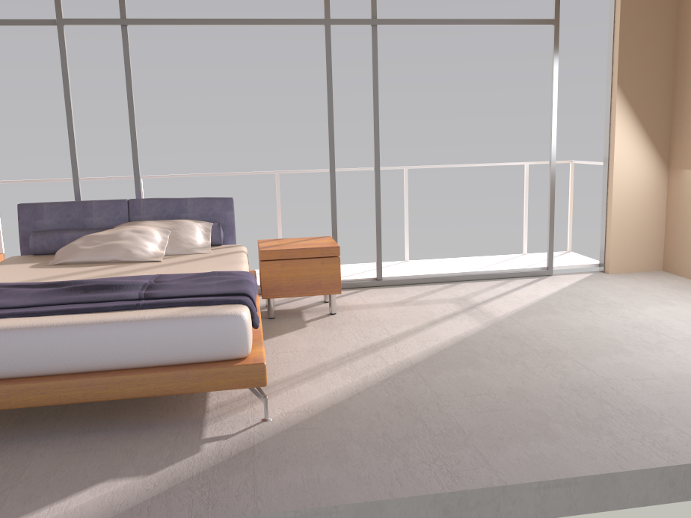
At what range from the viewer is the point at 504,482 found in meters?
2.71

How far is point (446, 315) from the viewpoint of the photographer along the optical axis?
17.1ft

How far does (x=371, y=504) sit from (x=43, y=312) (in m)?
1.91

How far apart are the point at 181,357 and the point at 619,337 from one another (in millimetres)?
2965

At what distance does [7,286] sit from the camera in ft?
12.8

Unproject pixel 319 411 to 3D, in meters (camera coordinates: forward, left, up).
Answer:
(3.47, 0.13, -0.80)

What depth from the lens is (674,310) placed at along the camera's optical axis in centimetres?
515

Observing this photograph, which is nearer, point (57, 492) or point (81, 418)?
point (57, 492)

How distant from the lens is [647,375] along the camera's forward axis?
12.5ft

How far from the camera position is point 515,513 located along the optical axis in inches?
107

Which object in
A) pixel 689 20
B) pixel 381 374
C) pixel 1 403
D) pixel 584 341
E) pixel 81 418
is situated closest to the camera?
pixel 1 403

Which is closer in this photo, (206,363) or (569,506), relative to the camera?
(569,506)

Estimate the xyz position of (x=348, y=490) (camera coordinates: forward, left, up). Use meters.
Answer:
(2.69, -0.01, -0.94)

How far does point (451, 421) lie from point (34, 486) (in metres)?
1.91

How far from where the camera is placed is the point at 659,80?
6228mm

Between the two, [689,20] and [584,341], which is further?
[689,20]

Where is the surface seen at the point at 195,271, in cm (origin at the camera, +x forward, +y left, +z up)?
(434, 98, -8)

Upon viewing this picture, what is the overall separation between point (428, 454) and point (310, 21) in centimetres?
410

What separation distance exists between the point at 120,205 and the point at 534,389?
353cm

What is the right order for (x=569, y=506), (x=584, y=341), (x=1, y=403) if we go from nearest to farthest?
(x=569, y=506) → (x=1, y=403) → (x=584, y=341)

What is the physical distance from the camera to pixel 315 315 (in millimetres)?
5334

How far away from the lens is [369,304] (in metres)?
5.63

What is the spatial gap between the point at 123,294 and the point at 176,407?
2.21 ft
